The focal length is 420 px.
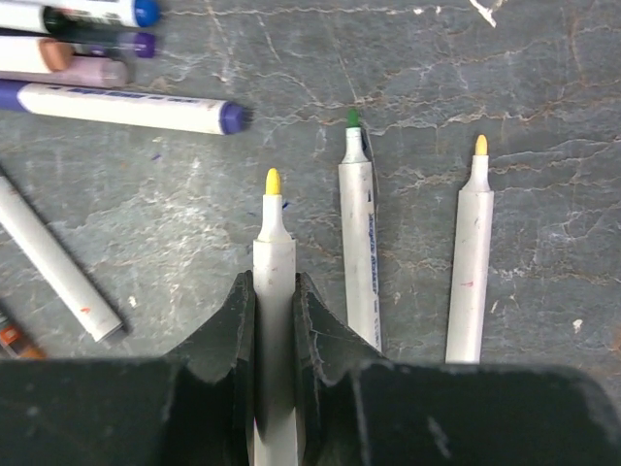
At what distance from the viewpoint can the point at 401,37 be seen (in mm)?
160

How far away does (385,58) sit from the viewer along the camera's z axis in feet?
0.532

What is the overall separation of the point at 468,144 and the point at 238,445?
0.139 m

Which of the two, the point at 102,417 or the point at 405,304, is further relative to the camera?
the point at 405,304

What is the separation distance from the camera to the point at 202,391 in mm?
43

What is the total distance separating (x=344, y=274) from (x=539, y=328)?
8.2 cm

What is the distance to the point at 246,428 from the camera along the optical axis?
0.081m

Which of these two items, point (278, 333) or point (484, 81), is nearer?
point (278, 333)

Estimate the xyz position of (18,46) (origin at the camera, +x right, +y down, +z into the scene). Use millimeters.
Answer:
(-109, -70, 149)

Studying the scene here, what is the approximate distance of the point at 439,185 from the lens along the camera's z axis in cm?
16.9

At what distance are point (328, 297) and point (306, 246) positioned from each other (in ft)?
0.080

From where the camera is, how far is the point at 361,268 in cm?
16.9

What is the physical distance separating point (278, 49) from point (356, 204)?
0.068 meters

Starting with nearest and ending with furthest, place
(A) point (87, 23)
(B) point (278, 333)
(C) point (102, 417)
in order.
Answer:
(C) point (102, 417) → (B) point (278, 333) → (A) point (87, 23)

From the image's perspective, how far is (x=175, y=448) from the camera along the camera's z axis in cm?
3.9

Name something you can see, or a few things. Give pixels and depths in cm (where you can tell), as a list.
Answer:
- yellow-tipped pen [274, 254]: 12.2 cm
- topmost pen [18, 15]

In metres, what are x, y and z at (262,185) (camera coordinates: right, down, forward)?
(-0.020, -0.020, 0.174)

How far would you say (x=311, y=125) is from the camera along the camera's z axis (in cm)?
16.8
